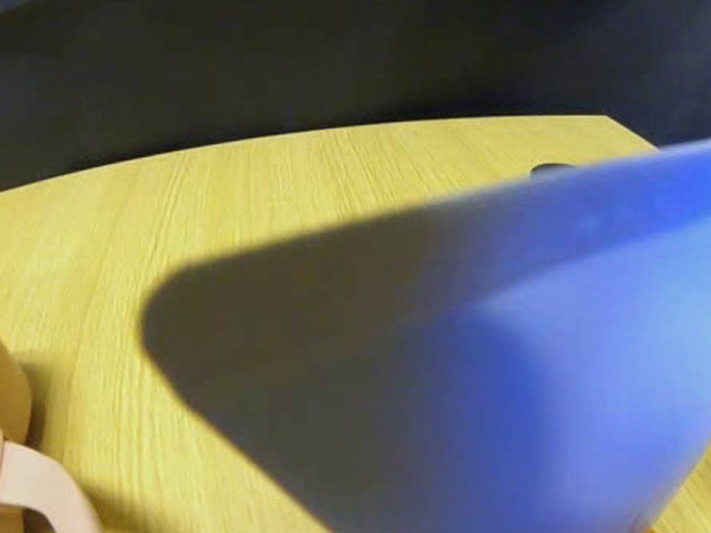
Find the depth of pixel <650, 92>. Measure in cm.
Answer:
43.1 centimeters
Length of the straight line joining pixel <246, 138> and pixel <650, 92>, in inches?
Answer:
15.7 inches
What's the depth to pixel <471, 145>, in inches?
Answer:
15.9 inches
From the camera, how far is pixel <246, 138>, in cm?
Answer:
43.4 centimeters
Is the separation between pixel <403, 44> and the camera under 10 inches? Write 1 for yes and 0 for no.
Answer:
0
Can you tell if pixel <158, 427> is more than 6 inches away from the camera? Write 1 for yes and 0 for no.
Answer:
1
